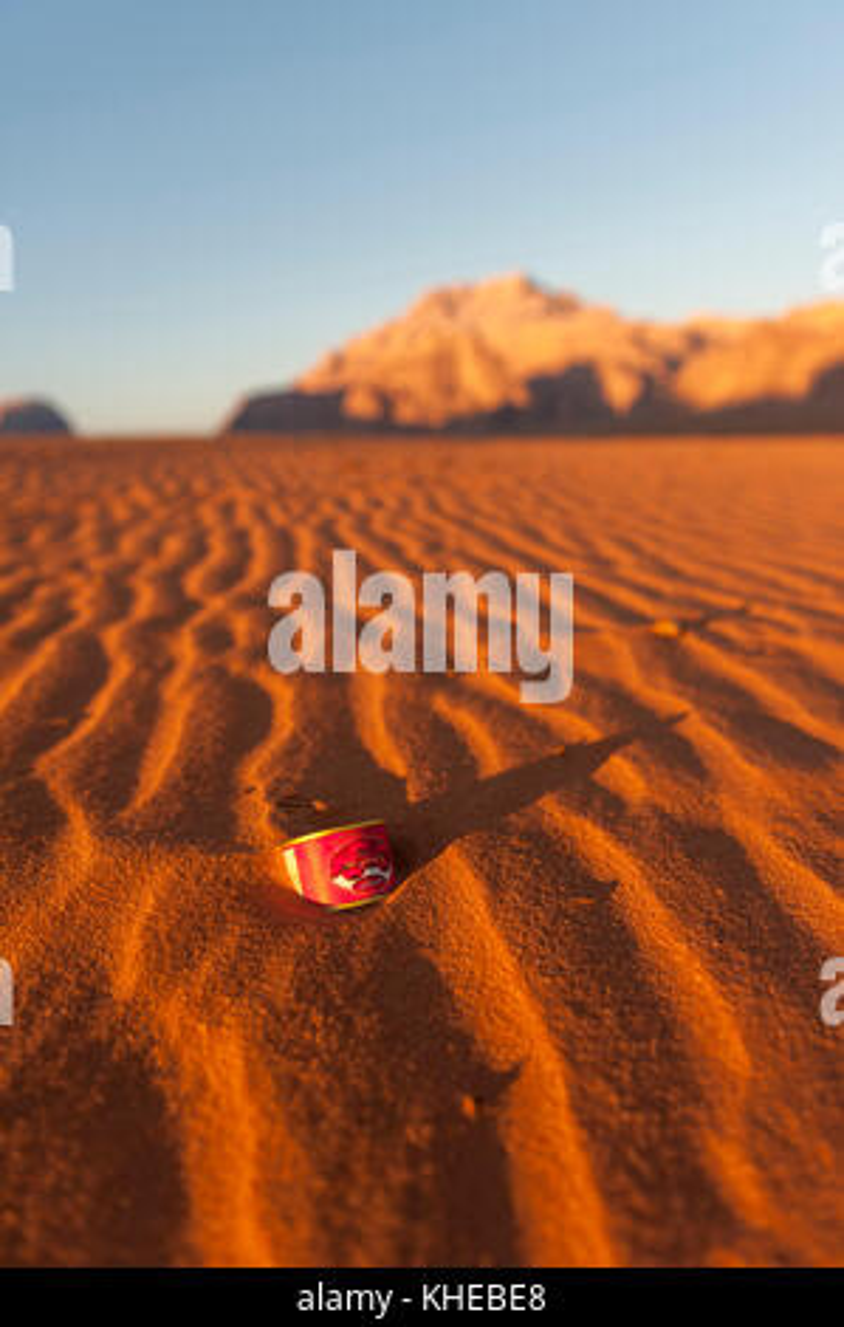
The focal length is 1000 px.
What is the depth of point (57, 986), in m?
0.682
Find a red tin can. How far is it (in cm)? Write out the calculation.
Position in the image: (342, 865)
Opposite edges: (286, 868), (393, 862)
Span in the image = sqrt((393 - 286)^2 + (868 - 862)^2) = 107 px
Real span: about 8.1 cm
Depth = focal length * real span / span in the image = 1000 * 8.1 / 107 = 75.7 cm
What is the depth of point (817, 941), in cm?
71.0
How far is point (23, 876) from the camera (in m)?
0.787
